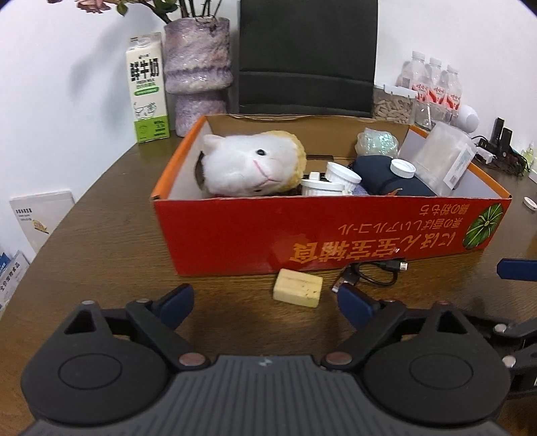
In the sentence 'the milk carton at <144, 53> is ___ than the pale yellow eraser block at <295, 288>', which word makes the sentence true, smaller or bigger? bigger
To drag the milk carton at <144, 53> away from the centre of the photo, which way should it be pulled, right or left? left
